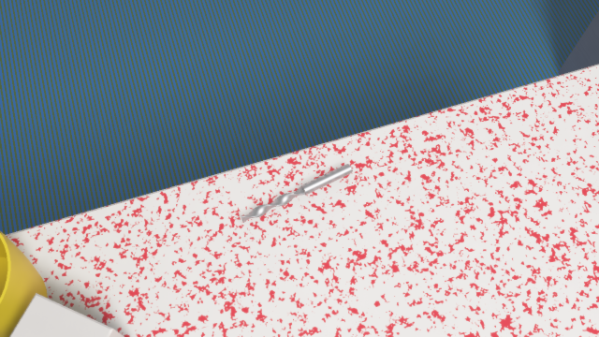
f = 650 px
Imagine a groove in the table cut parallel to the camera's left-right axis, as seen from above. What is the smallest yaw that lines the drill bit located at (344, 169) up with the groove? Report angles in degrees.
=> 27°
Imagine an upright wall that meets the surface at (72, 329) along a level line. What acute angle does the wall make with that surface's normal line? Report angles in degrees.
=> 0°
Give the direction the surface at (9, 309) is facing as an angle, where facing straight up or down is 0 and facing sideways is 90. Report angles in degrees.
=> 88°
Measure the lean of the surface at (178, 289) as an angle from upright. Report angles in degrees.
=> 90°
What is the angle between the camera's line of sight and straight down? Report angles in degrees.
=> 25°
